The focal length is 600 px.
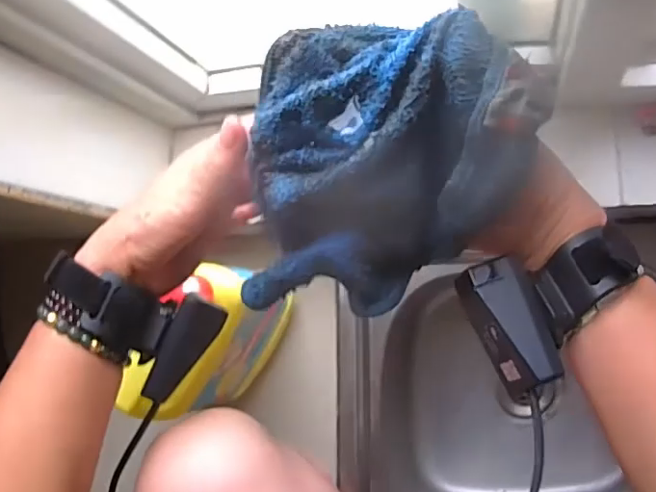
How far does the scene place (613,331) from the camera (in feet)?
0.88

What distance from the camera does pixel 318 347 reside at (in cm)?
65.4

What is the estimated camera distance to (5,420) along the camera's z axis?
27.0 centimetres

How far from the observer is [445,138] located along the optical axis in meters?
0.28

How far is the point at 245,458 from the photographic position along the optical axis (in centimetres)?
33.1

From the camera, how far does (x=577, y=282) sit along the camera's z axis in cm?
27.9

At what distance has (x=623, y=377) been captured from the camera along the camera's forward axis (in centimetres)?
26.1

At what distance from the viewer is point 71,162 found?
482 millimetres

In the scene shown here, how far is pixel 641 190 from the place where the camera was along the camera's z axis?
48.9 cm

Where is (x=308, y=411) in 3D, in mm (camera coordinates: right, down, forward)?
(-22, 186, 647)
